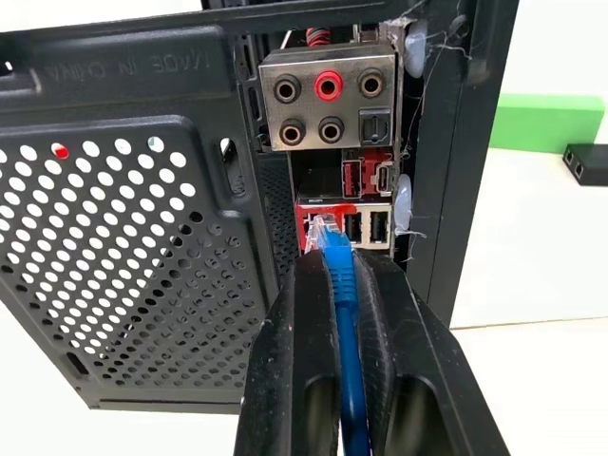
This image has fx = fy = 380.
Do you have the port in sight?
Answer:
Yes
